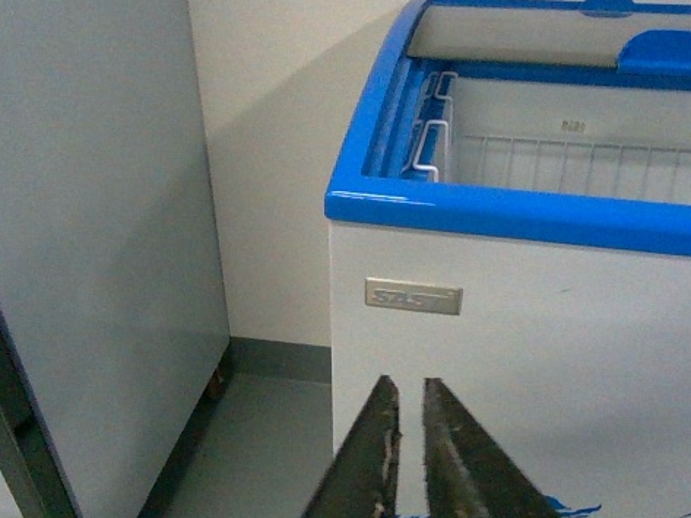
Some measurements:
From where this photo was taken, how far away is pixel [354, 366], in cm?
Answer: I'd estimate 47.4 cm.
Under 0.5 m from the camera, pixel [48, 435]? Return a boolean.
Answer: false
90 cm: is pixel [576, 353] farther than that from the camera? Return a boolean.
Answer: false
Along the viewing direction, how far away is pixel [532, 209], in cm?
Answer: I'd estimate 37.5 cm.
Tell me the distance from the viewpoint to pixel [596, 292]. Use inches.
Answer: I'd say 15.6 in.
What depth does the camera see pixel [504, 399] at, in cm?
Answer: It's about 46.0 cm away.
